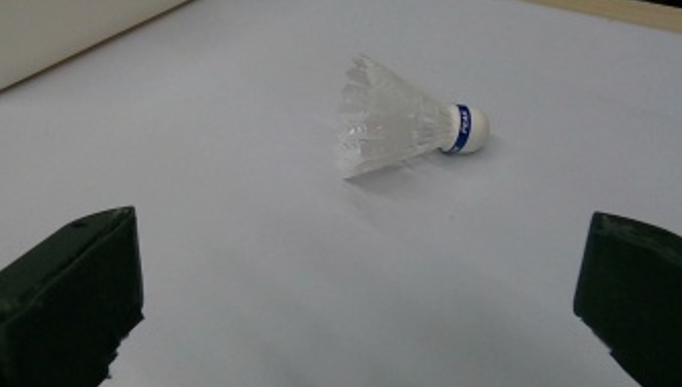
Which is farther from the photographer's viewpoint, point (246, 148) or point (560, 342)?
point (246, 148)

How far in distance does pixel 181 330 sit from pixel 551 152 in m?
0.20

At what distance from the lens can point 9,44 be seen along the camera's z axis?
0.986ft

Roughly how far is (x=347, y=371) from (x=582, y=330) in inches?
3.51

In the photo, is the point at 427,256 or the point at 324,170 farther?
the point at 324,170

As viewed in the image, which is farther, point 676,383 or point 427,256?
point 427,256

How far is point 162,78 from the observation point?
0.32 meters

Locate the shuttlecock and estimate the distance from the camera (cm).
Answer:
(402,115), 22.5 cm

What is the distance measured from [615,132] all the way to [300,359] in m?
0.21

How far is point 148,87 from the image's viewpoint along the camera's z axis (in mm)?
312

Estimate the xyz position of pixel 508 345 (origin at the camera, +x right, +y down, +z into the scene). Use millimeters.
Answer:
(62, 56, 170)

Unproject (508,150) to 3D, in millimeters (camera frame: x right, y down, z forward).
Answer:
(90, -23, 246)

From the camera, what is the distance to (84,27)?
0.34 metres

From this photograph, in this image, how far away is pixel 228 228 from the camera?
0.22 metres

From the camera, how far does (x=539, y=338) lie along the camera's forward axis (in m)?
0.17

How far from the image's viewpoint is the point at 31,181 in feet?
0.82

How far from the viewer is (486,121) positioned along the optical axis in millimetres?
242

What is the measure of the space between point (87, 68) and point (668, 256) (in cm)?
38.1
